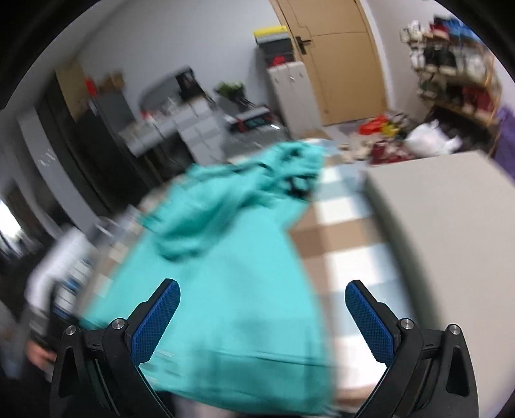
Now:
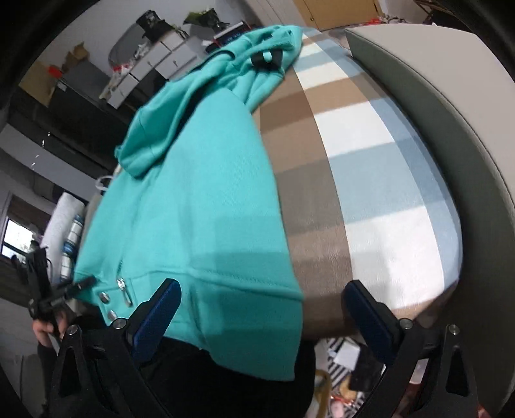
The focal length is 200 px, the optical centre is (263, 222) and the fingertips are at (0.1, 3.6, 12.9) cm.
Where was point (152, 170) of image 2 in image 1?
[189, 260]
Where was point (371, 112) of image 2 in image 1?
[373, 256]
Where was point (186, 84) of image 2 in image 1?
[228, 188]
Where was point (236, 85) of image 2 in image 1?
[272, 206]
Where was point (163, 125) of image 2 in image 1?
[203, 221]
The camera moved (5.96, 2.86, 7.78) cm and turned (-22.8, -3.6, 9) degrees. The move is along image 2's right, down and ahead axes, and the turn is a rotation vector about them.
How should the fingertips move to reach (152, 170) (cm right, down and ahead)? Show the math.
Match in image 1: (189, 260)
Lens distortion: too large to triangulate
Depth by eye ≈ 26.2 cm
Right of the camera ≈ -16.9 cm
Down from the camera ≈ -8.0 cm
From the fingertips = (right, down, depth) − fingertips = (-16.9, -8.0, 26.2) − (0.1, 3.6, 12.9) = (-17.0, -11.6, 13.3) cm
If I closed now, would that point be between the fingertips? no
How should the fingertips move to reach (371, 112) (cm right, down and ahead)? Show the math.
Match in image 1: (373, 256)
Lens distortion: too large to triangulate
Depth by eye ≈ 14.0 cm
Right of the camera ≈ 9.7 cm
Down from the camera ≈ -10.0 cm
From the fingertips = (right, down, depth) − fingertips = (9.7, -10.0, 14.0) − (0.1, 3.6, 12.9) = (9.6, -13.6, 1.1) cm
If I closed now, would that point be between the fingertips? no
